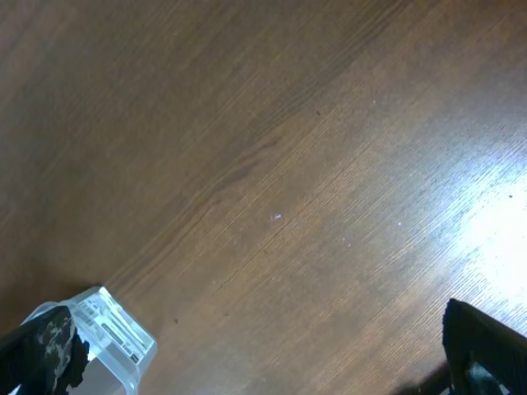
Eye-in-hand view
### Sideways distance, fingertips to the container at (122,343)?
For the container at (122,343): 5.2 inches to the left.

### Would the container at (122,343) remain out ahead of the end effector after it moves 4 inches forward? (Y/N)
Y

